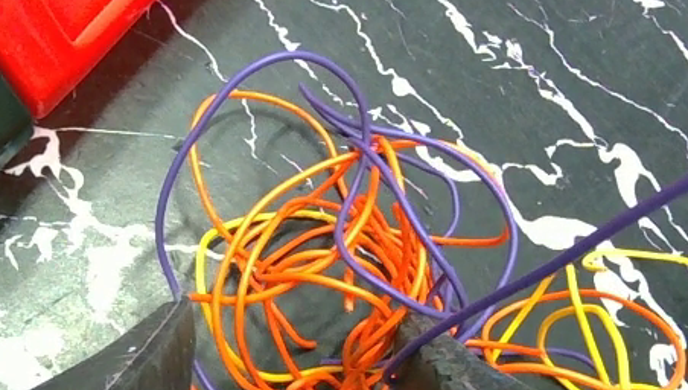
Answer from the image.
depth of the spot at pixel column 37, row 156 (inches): 6.6
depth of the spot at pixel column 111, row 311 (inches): 6.3
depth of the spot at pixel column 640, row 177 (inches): 9.8
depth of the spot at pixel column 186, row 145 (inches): 7.3
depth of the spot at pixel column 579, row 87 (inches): 10.0
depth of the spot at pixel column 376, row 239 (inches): 7.1
